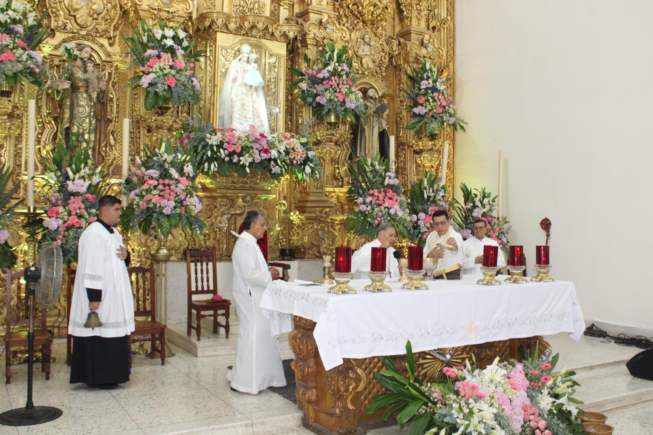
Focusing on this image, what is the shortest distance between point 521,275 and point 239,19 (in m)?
6.03

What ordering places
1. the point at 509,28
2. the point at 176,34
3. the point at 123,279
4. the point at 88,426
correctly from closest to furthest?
the point at 88,426
the point at 123,279
the point at 176,34
the point at 509,28

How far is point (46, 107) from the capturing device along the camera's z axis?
27.8 ft

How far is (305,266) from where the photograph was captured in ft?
31.5

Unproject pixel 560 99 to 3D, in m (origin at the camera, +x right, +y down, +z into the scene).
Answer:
(3.50, -1.78, 9.34)

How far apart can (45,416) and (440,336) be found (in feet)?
10.3

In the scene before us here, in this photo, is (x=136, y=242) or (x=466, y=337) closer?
(x=466, y=337)

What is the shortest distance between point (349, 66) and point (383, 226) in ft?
15.8

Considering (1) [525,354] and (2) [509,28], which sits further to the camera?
(2) [509,28]

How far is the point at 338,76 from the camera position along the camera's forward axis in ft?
31.6

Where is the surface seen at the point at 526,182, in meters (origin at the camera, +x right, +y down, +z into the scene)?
(3.15, -0.56, 9.82)

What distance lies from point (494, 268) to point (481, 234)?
8.12 feet

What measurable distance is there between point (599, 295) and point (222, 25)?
6.71 metres

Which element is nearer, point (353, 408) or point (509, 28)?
point (353, 408)

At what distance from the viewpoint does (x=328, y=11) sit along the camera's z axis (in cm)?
1029

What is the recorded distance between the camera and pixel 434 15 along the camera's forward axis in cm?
1141

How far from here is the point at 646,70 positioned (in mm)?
8193

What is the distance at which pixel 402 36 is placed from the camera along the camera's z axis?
37.1 feet

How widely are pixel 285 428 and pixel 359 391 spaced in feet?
2.21

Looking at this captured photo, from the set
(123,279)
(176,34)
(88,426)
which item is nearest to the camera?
(88,426)

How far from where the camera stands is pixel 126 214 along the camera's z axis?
726 centimetres

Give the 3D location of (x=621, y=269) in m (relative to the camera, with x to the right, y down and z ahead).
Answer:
(3.96, 0.70, 8.39)

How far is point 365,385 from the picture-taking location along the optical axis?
190 inches
